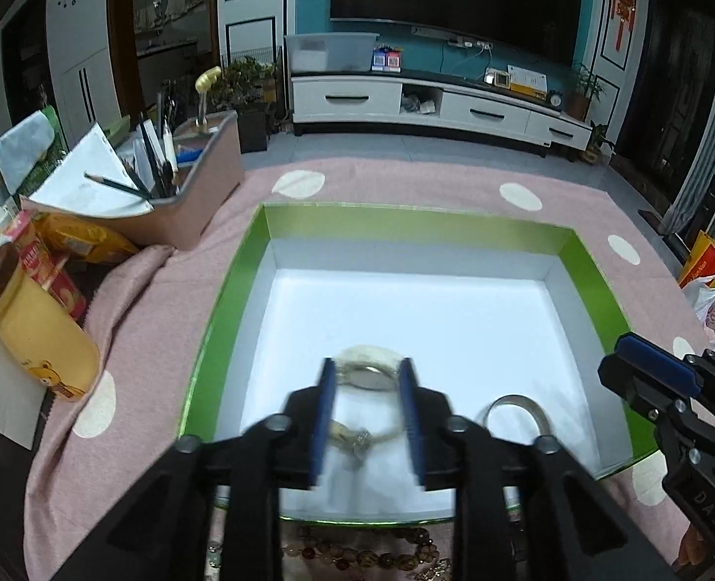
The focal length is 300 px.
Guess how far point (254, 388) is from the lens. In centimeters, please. Approximately 19.8 centimeters
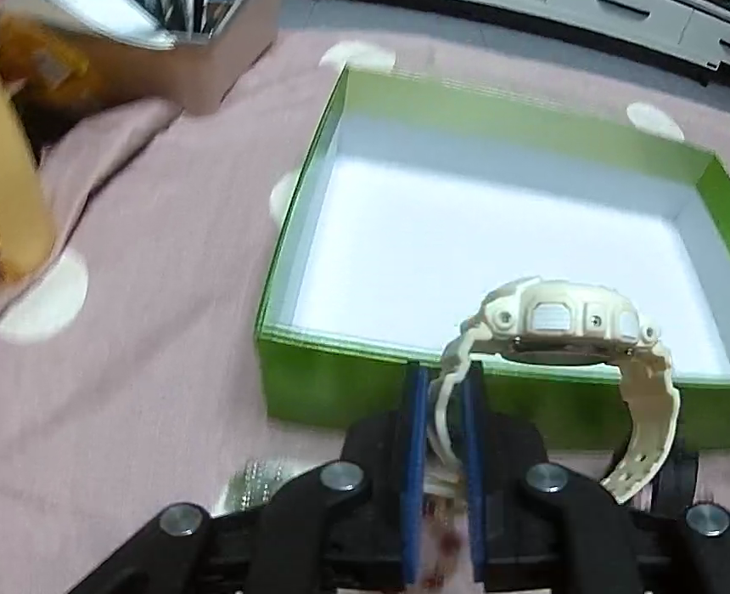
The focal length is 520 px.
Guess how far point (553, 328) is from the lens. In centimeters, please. Approximately 11.0 centimeters
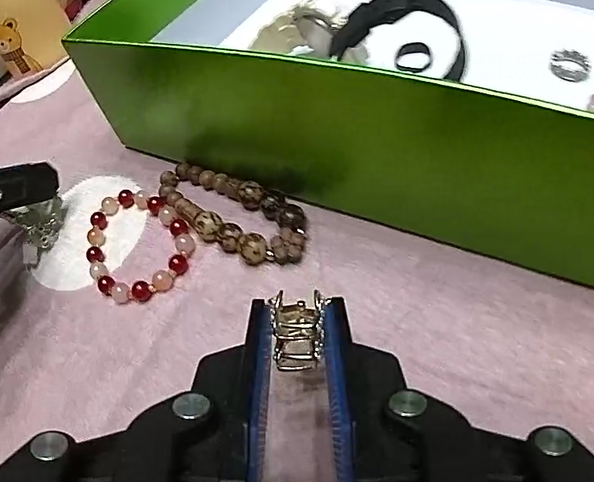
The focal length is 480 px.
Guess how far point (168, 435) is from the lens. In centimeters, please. Approximately 7.2 centimeters
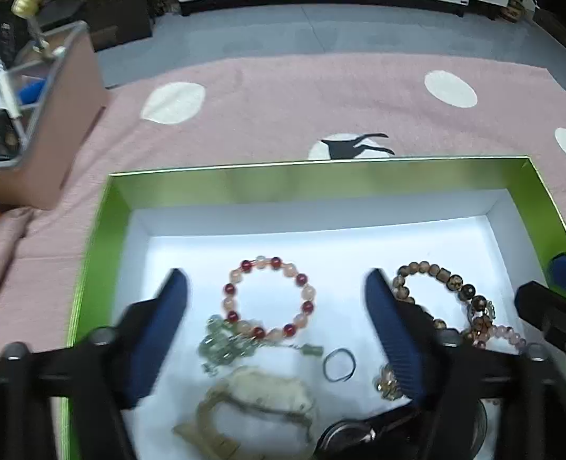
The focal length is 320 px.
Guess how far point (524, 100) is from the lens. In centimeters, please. Approximately 32.5 centimeters
